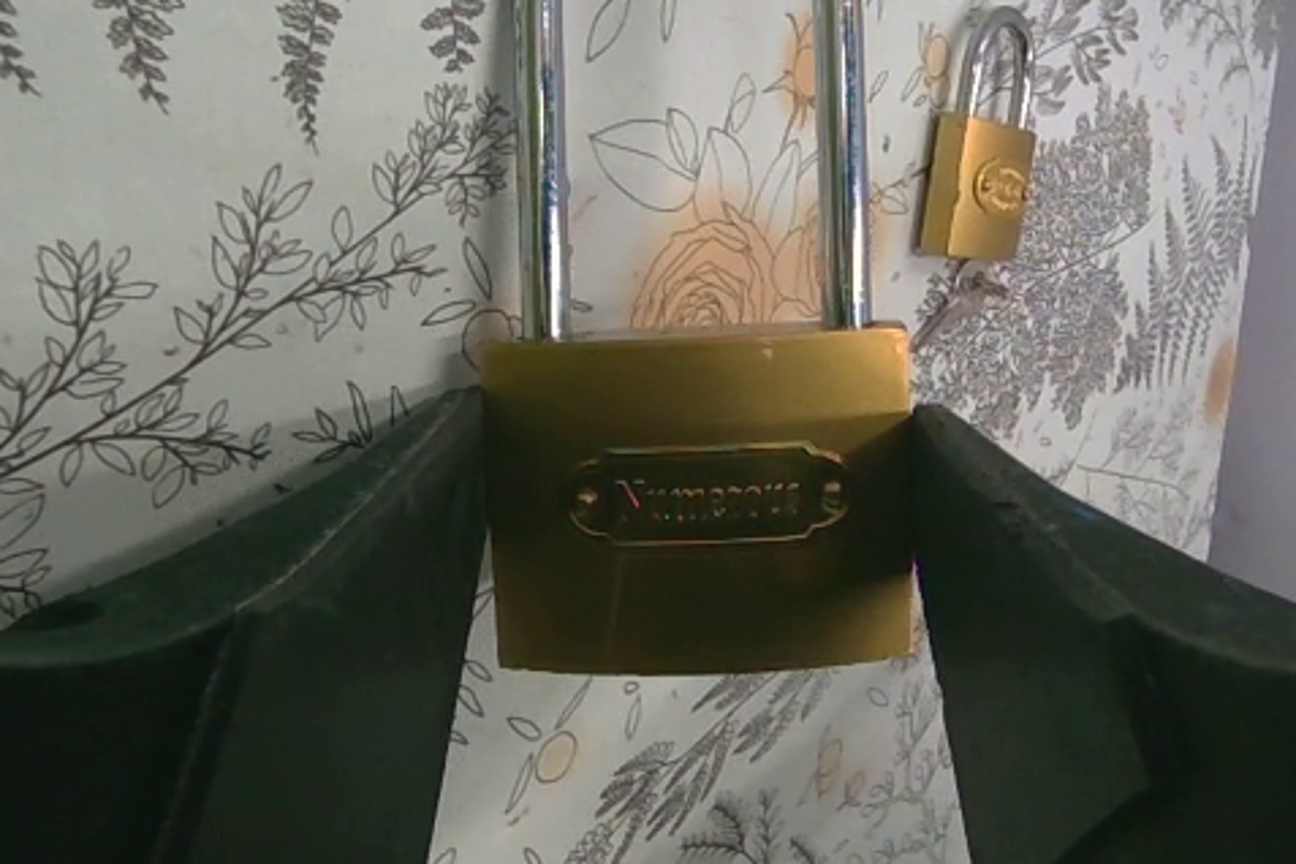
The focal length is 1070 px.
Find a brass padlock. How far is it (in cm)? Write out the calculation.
Position in the image: (702, 506)
Edges: (523, 242), (868, 238)
Apparent span = sqrt((868 - 523)^2 + (242 - 238)^2) = 345 px
Physical span ≈ 4.6 cm
Depth = focal length * physical span / apparent span = 1070 * 4.6 / 345 = 14.3 cm
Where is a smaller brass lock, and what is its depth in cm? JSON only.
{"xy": [976, 177], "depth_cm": 23.5}
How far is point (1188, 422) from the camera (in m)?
0.445
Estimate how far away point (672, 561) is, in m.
0.138
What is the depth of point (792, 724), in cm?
23.8
